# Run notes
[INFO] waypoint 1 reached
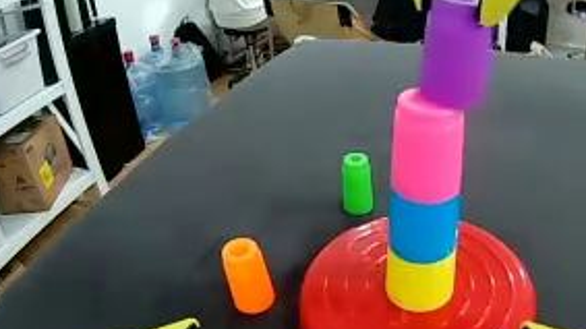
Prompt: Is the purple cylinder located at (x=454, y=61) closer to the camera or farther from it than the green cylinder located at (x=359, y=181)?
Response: closer

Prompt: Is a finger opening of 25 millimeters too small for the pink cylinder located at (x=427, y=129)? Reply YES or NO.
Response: YES

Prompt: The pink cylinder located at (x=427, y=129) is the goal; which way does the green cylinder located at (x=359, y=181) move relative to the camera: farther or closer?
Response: closer

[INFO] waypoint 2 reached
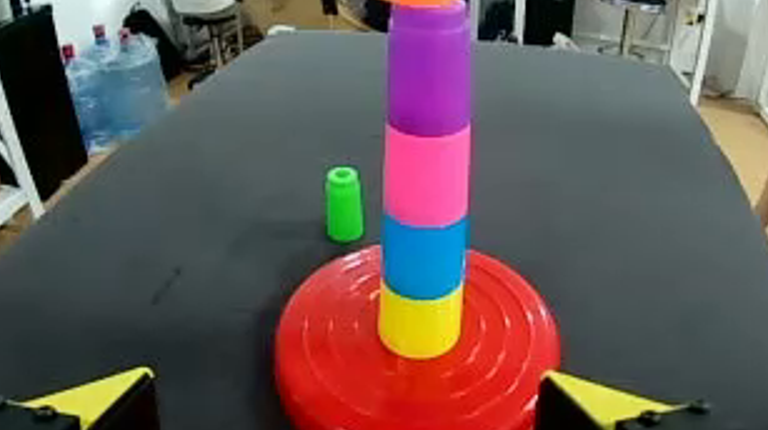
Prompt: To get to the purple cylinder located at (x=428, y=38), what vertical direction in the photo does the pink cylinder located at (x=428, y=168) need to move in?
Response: up

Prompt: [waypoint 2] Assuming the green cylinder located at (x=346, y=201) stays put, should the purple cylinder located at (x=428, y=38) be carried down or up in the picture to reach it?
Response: down

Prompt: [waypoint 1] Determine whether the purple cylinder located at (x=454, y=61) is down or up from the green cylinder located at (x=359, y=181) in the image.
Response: up

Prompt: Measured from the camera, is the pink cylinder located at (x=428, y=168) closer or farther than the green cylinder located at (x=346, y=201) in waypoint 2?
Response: closer

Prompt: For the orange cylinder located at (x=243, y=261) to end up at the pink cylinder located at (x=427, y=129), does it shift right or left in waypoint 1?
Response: right

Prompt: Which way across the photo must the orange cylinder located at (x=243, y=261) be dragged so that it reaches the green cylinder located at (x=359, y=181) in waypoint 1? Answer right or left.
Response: right

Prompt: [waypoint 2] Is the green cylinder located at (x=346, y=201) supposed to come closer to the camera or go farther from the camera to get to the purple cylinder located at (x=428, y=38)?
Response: closer

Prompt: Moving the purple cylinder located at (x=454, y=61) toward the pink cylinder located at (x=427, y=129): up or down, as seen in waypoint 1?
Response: down

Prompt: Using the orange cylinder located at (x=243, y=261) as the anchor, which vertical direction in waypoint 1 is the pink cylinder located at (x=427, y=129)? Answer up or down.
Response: up

